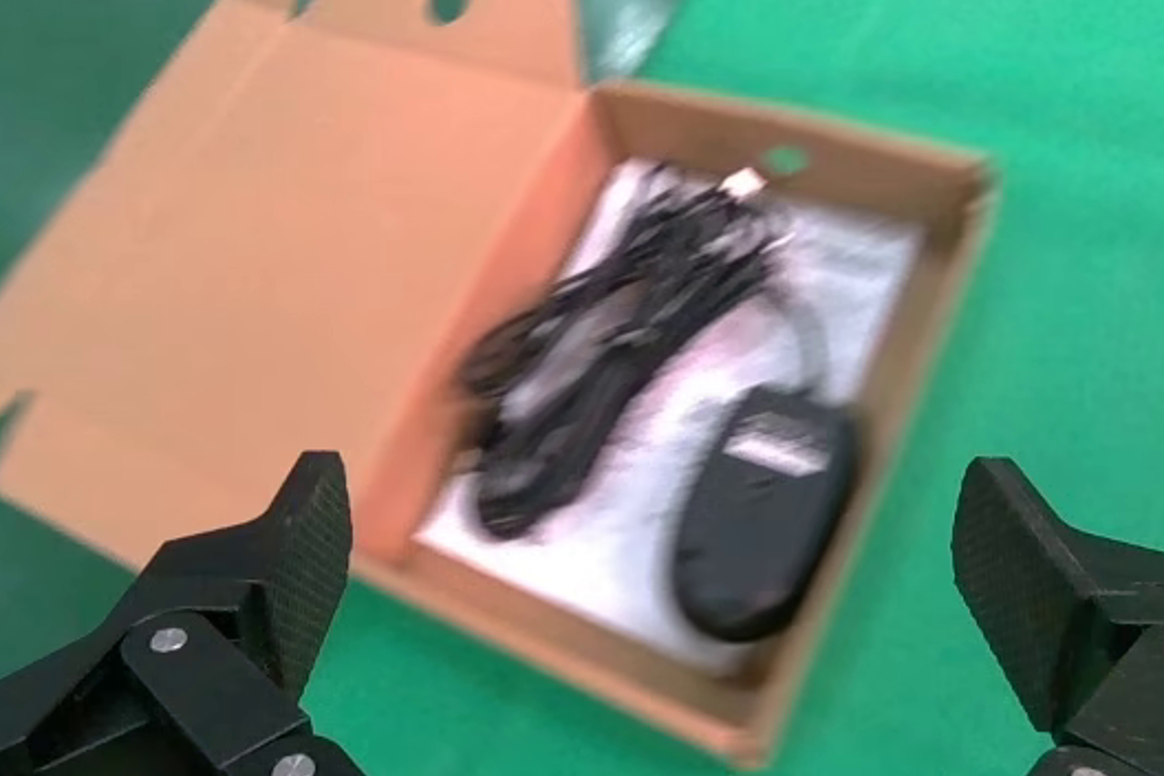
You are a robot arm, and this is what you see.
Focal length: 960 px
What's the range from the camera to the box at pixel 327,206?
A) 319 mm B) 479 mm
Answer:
B
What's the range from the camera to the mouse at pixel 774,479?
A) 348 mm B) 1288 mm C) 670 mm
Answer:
A
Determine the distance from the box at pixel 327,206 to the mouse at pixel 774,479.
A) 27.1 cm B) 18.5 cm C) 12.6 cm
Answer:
A
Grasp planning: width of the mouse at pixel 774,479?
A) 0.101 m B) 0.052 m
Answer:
B
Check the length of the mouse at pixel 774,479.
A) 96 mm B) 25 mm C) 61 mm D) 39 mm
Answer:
A
